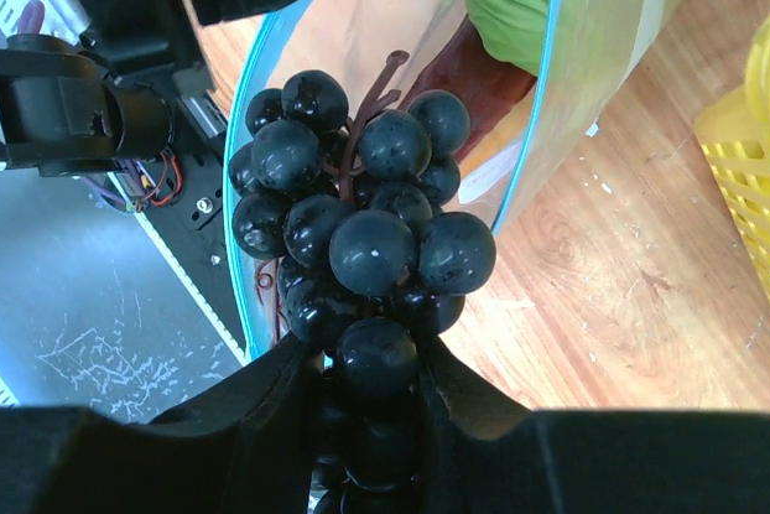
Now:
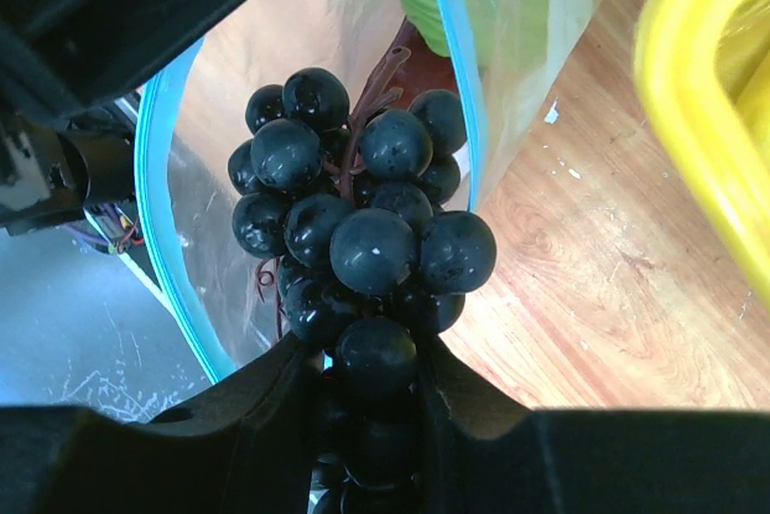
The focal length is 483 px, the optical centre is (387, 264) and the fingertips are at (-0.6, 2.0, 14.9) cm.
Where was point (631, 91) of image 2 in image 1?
[673, 113]
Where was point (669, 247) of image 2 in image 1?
[687, 270]
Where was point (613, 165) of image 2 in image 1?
[645, 184]
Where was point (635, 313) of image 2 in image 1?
[646, 331]
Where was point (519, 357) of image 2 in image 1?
[526, 361]
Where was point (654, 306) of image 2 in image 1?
[665, 326]
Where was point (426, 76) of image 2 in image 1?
[477, 79]
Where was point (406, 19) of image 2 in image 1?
[467, 18]
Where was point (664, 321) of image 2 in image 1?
[673, 342]
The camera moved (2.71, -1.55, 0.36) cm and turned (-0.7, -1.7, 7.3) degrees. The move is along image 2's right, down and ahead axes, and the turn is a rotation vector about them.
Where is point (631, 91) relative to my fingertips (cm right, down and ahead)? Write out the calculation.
Same point in image 1: (673, 113)
Lens distortion: small
Corrected for the turn = (673, 113) rotated by (0.7, 1.7, -7.3) degrees = (671, 67)
Parallax in x = 671 - 631 = 40 px
Pixels from centre = 671 - 387 = 284 px
Depth = (focal length × move right - pixels from centre × move ahead) / parallax = (483 × 2.71 - 284 × 0.36) / 40 = (1308.93 - 102.24) / 40 = 1206.69 / 40 = 30.2 cm
Right of the camera ≈ 15.5 cm
Down from the camera ≈ -11.0 cm
From the fingertips = (right, down, depth) - fingertips = (15.5, -11.0, 30.2) - (-0.6, 2.0, 14.9) = (16.1, -13.0, 15.3) cm
If I closed now, would that point be between the fingertips? no
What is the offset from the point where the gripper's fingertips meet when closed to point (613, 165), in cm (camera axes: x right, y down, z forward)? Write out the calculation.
Same point in image 1: (645, 184)
Lens distortion: small
Corrected for the turn = (645, 184) rotated by (0.7, 1.7, -7.3) degrees = (651, 143)
Parallax in x = 651 - 613 = 38 px
Pixels from centre = 651 - 387 = 264 px
Depth = (focal length × move right - pixels from centre × move ahead) / parallax = (483 × 2.71 - 264 × 0.36) / 38 = (1308.93 - 95.04) / 38 = 1213.89 / 38 = 31.9 cm
Right of the camera = (x - centre x) × depth / focal length = (613 - 387) × 31.9 / 483 = 14.9 cm
Down from the camera = (y - centre y) × depth / focal length = (165 - 264) × 31.9 / 483 = -6.5 cm
From the fingertips = (right, down, depth) - fingertips = (14.9, -6.5, 31.9) - (-0.6, 2.0, 14.9) = (15.5, -8.5, 17.0) cm
If I closed now, would that point be between the fingertips? no
